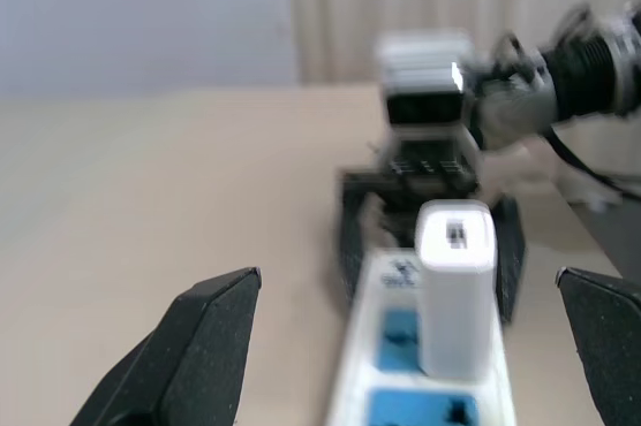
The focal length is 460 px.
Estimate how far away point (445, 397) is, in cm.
14.5
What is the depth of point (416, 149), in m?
0.244
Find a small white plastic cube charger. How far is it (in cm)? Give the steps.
Position in the image: (455, 283)
Opposite edges: (417, 291), (493, 290)
Span in pixels = √((493 - 417)² + (291 - 290)²) = 76 px
Physical span ≈ 2.2 cm
Distance from the camera = focal length × physical span / span in pixels = 460 × 2.2 / 76 = 13.3 cm
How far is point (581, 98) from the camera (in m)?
0.286
